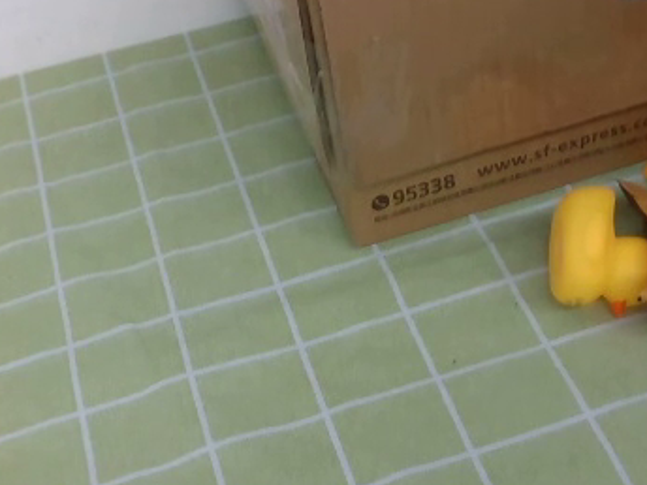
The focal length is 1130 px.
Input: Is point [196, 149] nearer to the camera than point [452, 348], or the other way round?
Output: point [452, 348]
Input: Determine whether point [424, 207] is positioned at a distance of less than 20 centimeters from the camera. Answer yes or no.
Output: no
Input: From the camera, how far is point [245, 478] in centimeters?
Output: ~44.1 centimeters
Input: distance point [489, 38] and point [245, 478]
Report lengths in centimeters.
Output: ~20.2 centimeters
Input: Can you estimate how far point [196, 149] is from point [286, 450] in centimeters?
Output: ~20.9 centimeters
